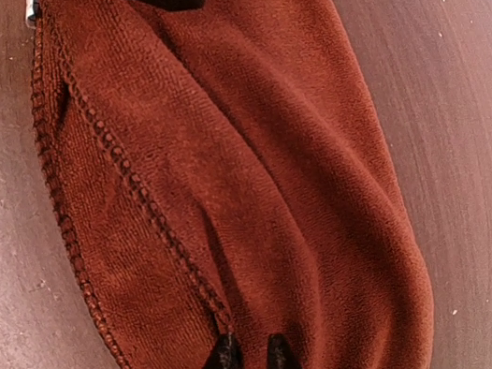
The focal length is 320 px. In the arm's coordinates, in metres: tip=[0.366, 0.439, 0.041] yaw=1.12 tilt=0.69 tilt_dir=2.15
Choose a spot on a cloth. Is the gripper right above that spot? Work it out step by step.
Cloth: pixel (217, 165)
Going straight down, the gripper lands at: (239, 336)
Offset right in the image ≈ -0.008 m
Offset up in the image ≈ 0.060 m
Image right, in the arm's axes = (cos(yaw), sin(yaw)) = (cos(1.12), sin(1.12)) = (0.436, 0.900)
Image up, in the arm's axes = (-sin(yaw), cos(yaw)) = (-0.900, 0.436)
Move = offset right × image right + offset up × image up = -0.008 × (0.436, 0.900) + 0.060 × (-0.900, 0.436) = (-0.057, 0.019) m
Goal = tip + move = (0.366, 0.439) + (-0.057, 0.019) = (0.309, 0.458) m
Distance to move = √((-0.057)² + 0.019²) = 0.060 m
Lined up (within 0.02 m)? 0.060 ≥ 0.02, so no
